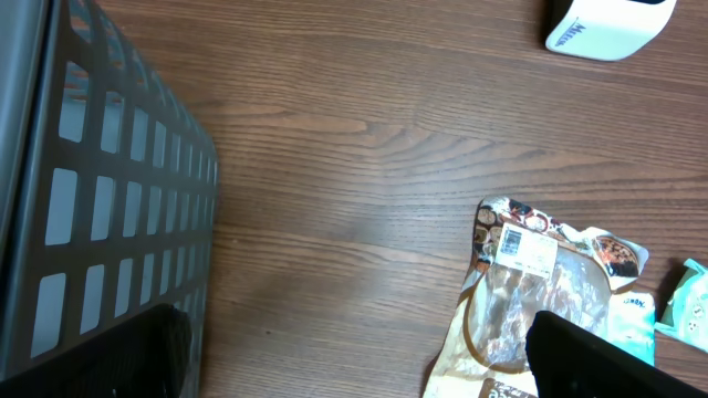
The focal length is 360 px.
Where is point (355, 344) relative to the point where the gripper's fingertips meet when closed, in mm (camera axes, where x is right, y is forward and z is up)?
(0, 257, -108)

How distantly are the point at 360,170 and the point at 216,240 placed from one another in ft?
0.520

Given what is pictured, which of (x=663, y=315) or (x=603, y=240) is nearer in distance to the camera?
(x=603, y=240)

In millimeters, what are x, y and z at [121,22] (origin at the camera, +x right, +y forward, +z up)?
(-241, 363, 182)

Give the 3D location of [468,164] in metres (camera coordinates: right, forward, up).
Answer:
(0.114, 0.366, 0.037)

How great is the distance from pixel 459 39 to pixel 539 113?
11.4cm

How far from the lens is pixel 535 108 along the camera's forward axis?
372 millimetres

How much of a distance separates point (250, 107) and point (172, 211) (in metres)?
0.175

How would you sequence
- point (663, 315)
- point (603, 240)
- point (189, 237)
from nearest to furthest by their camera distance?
point (189, 237) < point (603, 240) < point (663, 315)

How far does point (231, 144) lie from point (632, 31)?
1.288 ft

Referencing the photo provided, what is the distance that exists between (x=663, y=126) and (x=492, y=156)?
7.39 inches

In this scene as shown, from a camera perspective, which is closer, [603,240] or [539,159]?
[603,240]

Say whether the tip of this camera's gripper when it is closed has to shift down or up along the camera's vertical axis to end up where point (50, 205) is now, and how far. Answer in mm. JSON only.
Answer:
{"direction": "up", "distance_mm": 32}

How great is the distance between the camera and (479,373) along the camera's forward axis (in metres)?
0.327

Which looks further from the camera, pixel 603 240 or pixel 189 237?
pixel 603 240

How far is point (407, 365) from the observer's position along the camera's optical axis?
353 millimetres

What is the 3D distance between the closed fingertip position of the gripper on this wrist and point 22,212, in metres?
0.098

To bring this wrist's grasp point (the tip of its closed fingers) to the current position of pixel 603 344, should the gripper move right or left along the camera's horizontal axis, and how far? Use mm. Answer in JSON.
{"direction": "right", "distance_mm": 52}

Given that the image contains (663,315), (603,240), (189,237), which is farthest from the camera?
(663,315)

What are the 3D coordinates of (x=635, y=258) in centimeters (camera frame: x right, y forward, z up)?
(24.6, 31.3, -5.1)

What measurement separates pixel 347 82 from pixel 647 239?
0.350 metres

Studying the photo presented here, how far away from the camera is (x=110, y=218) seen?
147 mm

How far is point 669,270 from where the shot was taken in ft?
1.204

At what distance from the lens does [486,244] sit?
34.6 cm

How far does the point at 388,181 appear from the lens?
363mm

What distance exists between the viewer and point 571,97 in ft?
1.228

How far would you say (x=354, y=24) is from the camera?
0.371 m
